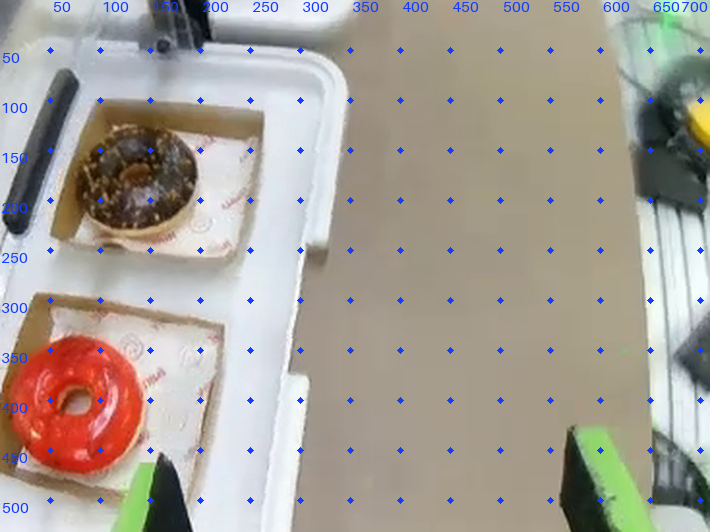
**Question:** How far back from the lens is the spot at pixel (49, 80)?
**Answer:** The spot at pixel (49, 80) sits about 33.6 centimetres away.

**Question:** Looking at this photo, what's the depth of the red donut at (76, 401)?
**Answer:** Around 44.4 centimetres.

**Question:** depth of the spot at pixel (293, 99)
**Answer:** Roughly 56.2 centimetres from the viewpoint.

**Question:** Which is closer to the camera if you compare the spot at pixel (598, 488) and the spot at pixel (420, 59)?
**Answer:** That would be the spot at pixel (598, 488).

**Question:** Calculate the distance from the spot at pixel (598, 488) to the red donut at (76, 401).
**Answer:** That's roughly 40.5 centimetres.

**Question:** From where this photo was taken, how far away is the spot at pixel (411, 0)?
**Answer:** About 63.9 centimetres from the camera.

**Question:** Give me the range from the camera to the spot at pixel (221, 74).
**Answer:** It's about 56.4 centimetres away.

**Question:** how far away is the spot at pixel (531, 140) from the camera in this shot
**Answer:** Maybe 57.3 centimetres.

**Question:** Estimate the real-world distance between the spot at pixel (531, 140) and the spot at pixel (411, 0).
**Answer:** Roughly 18.7 centimetres in a straight line.

